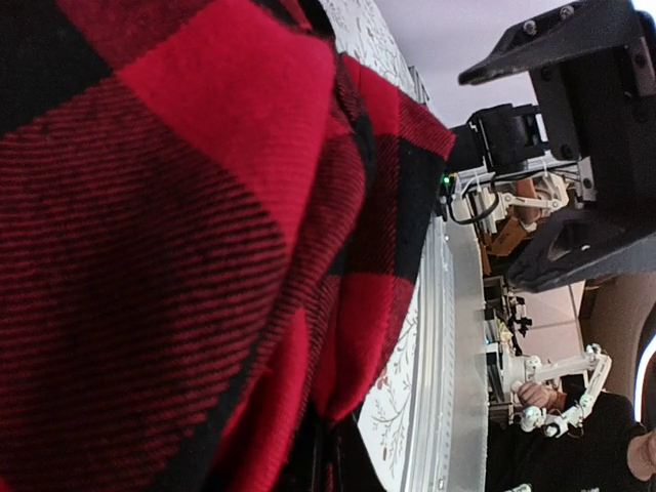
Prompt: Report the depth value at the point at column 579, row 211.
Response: About 14.5 centimeters.

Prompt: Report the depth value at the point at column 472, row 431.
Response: About 42.7 centimeters.

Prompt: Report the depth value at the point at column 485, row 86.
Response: About 57.7 centimeters.

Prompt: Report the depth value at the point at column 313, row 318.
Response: About 6.8 centimeters.

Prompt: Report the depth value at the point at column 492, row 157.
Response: About 39.9 centimeters.

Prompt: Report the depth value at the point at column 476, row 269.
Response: About 70.9 centimeters.

